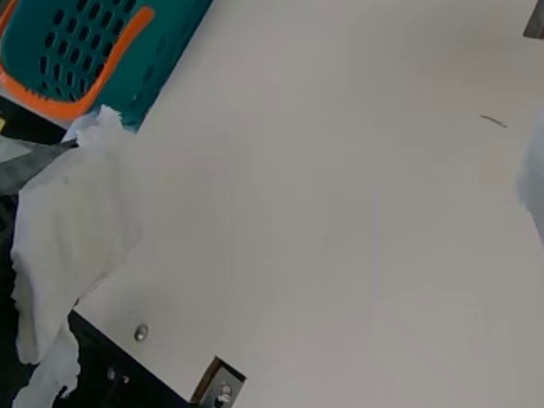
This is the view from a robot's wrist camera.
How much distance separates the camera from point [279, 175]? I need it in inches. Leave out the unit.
21.9
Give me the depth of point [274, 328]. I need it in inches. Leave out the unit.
19.9
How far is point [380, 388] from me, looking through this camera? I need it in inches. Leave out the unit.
17.2
